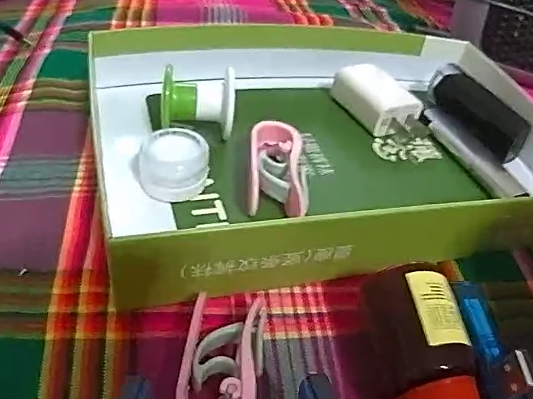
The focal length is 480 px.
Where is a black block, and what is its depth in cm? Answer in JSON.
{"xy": [479, 112], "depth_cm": 23.3}
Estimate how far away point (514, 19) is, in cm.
27.6
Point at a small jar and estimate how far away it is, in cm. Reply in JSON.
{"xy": [174, 163], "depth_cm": 18.0}
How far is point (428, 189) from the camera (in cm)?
21.4
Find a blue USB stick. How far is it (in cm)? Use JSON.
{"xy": [491, 351], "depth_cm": 13.7}
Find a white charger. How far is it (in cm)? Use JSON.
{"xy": [377, 100], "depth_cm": 22.4}
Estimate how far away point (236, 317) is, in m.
0.161
